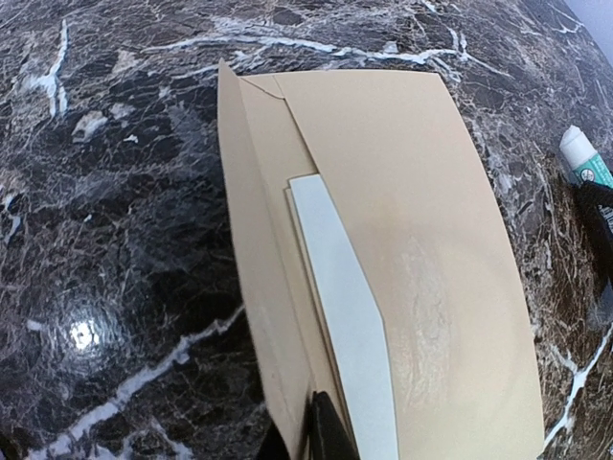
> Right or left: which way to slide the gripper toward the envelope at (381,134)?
Right.
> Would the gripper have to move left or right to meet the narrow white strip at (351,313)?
Right.
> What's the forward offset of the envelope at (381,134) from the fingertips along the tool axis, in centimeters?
8.0 cm.
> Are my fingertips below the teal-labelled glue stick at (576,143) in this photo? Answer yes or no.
Yes.
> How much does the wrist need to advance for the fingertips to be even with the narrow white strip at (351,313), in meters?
0.029 m.
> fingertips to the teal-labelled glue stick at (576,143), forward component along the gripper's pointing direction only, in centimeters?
10.0 cm.
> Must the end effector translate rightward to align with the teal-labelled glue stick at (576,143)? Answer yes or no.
Yes.
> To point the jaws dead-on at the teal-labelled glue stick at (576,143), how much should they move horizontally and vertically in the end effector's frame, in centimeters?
Right by 17.3 cm, up by 7.6 cm.
